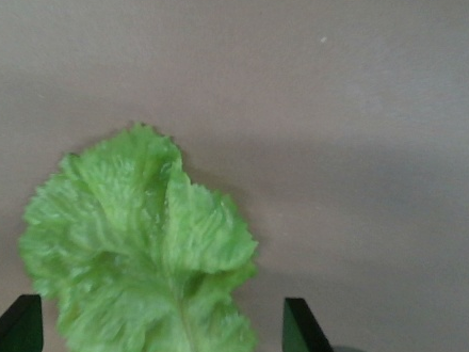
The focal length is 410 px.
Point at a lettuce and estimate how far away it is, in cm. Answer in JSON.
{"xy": [142, 253], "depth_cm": 21.4}
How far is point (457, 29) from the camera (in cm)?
21.1
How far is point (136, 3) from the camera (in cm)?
20.7
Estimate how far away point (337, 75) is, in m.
0.214
